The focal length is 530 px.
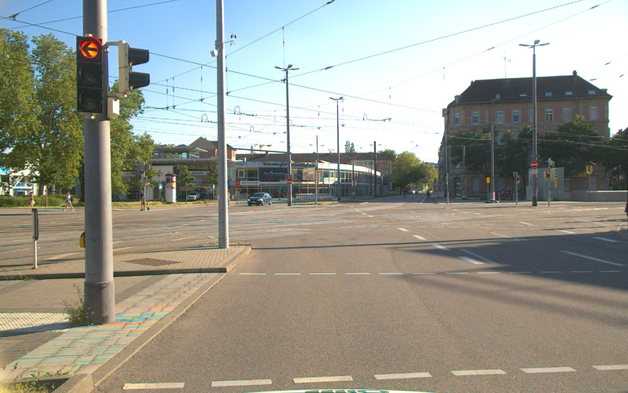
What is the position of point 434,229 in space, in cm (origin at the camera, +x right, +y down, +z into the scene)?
(484, 142, 2214)

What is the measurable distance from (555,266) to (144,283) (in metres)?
8.74

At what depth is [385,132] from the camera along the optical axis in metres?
42.4

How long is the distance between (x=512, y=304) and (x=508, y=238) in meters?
11.5

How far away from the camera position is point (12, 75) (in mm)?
53377

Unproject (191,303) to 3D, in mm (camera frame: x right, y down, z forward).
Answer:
(-1773, 1454, 7350)

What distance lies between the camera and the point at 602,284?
31.5 feet

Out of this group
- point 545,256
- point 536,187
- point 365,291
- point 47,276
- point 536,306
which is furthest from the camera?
point 536,187

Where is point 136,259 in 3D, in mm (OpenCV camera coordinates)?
(-3954, 1368, 11416)

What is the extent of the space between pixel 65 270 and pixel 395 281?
20.4 feet

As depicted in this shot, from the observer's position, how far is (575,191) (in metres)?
70.6

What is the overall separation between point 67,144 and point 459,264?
230 ft

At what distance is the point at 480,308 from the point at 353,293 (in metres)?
1.98

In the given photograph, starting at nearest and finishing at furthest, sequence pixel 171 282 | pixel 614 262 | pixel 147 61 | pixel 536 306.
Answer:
pixel 147 61 < pixel 536 306 < pixel 171 282 < pixel 614 262

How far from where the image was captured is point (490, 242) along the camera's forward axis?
17238 millimetres

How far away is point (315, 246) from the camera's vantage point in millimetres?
15437

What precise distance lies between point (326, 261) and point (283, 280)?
290 centimetres

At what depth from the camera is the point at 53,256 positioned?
13.3 meters

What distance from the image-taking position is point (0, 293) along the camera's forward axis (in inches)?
331

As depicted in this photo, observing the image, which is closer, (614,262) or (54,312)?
(54,312)

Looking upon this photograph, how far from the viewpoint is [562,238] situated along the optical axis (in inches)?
735

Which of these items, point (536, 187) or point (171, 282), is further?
point (536, 187)

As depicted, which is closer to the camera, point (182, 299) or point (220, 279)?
point (182, 299)
